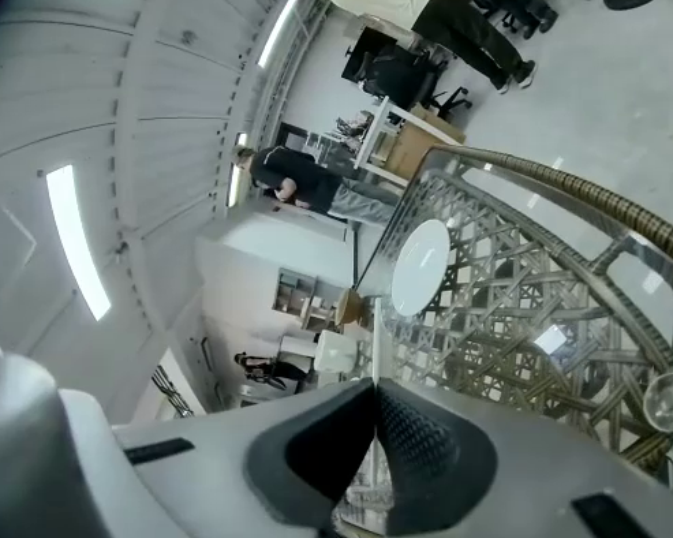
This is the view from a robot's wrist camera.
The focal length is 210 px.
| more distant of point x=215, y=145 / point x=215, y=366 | point x=215, y=366 |
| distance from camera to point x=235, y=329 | 4.37 m |
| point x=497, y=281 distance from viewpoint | 0.16 m |
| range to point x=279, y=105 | 3.85 m |
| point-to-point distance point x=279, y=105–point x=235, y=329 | 4.87 m |
